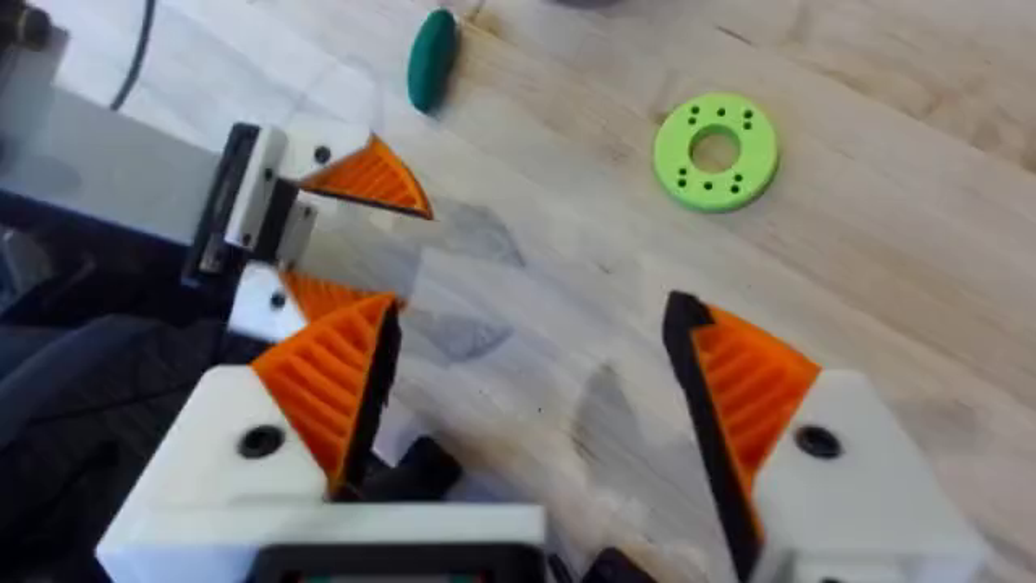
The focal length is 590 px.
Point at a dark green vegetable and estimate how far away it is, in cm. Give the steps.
Position in the image: (433, 54)
Edges: (412, 54), (452, 66)
Span in the image = √((452 - 412)² + (66 - 54)²) = 42 px
Actual span ≈ 3.6 cm
Distance from the camera = focal length · actual span / span in the image = 590 · 3.6 / 42 = 50.6 cm
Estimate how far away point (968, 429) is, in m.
0.39
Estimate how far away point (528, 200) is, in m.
0.50
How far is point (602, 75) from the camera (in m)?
0.49
